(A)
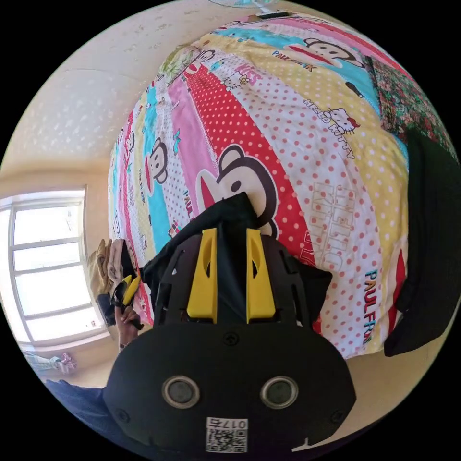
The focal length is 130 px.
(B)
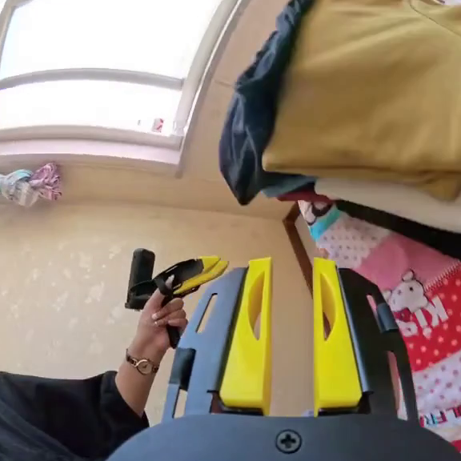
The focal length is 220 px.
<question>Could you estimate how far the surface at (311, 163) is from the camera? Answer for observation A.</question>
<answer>Estimated at 15.4 centimeters.</answer>
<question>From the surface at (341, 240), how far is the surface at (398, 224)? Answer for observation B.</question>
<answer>The distance is about 10.0 centimeters.</answer>
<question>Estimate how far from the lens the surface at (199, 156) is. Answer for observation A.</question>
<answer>I'd estimate 27.0 centimeters.</answer>
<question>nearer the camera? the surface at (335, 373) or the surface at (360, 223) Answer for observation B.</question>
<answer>Looks like the surface at (335, 373).</answer>
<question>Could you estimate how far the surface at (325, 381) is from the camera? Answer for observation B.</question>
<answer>I'd say 5.4 centimeters.</answer>
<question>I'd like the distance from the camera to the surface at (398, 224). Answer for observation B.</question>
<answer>The depth is 21.7 centimeters.</answer>
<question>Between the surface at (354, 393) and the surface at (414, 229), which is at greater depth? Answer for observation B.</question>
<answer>The surface at (414, 229) is the more distant one.</answer>
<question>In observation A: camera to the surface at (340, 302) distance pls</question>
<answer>The camera is 14.1 centimeters from the surface at (340, 302).</answer>
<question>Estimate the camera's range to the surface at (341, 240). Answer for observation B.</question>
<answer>About 30.9 centimeters from the camera.</answer>
